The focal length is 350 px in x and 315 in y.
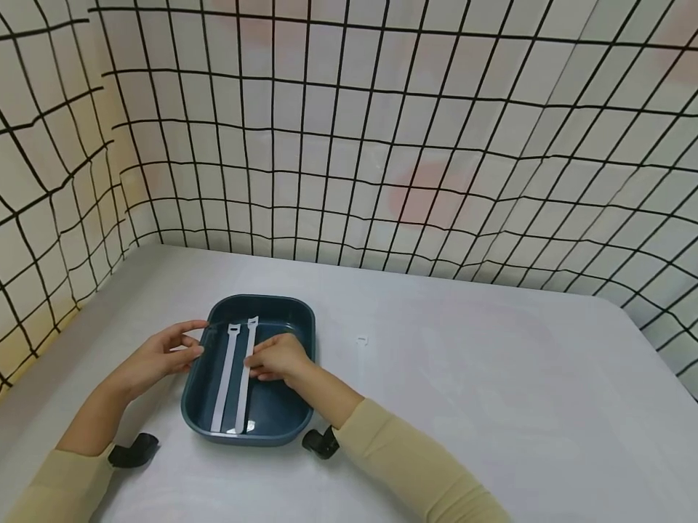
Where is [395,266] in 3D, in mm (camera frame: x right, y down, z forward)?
(100, 13, 805)

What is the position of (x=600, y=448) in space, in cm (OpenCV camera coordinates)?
(32.9, 27.5, 51.7)

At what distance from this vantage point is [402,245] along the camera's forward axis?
765mm

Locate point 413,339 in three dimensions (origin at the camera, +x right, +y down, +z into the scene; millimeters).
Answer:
(104, 143, 597)

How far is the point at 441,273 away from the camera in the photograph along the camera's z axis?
0.802 meters

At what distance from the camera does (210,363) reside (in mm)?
500

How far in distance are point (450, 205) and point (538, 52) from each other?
0.269 meters

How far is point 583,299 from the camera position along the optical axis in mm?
762

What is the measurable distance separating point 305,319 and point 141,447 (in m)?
0.277

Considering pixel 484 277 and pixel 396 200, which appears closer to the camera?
pixel 396 200

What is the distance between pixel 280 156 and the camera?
0.630 m

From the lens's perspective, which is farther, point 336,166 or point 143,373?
point 336,166

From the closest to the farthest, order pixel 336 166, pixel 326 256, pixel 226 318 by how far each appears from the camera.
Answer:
pixel 226 318, pixel 336 166, pixel 326 256

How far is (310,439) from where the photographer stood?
422mm

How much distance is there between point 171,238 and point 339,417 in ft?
1.900

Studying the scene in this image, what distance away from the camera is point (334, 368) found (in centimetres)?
55.1

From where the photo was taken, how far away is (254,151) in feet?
2.035

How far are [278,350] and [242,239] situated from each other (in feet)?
1.305

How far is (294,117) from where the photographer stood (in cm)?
58.4

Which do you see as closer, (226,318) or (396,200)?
(226,318)

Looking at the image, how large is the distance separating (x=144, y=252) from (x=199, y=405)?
418mm

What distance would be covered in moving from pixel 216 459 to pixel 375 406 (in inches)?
8.54

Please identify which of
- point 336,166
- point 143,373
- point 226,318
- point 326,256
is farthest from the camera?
point 326,256
